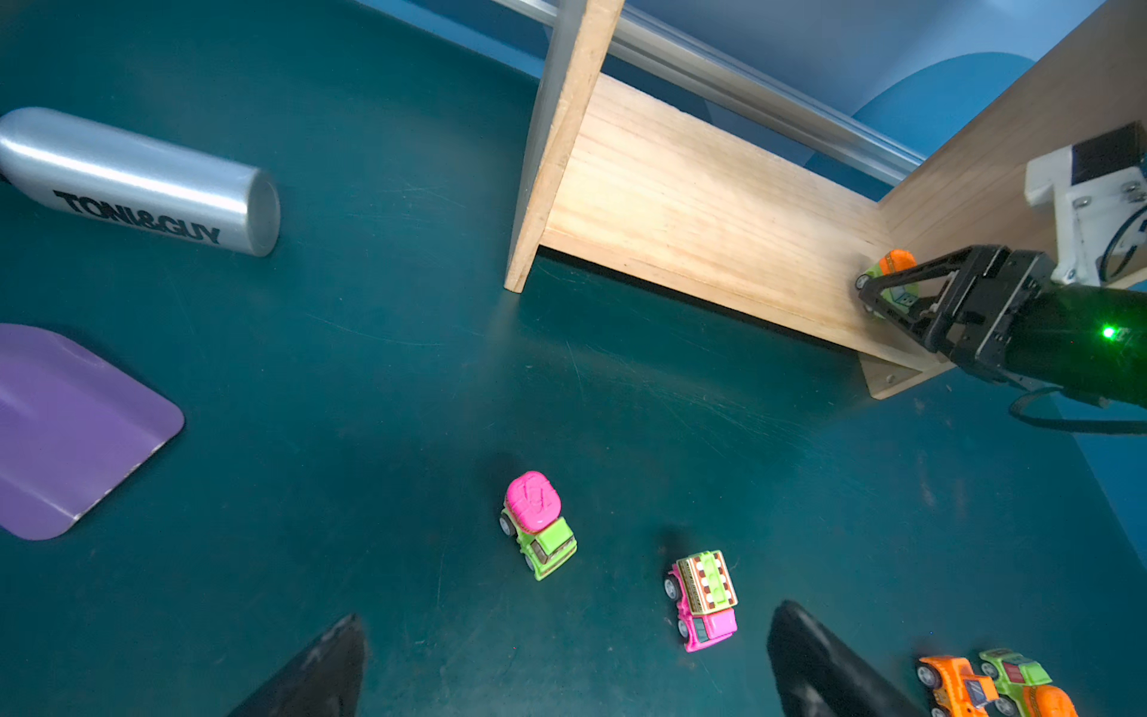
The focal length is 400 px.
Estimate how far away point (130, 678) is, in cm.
16.3
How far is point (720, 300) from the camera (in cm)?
30.1
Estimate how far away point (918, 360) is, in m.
0.350
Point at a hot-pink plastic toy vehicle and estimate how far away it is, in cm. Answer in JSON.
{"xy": [702, 593], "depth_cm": 22.8}
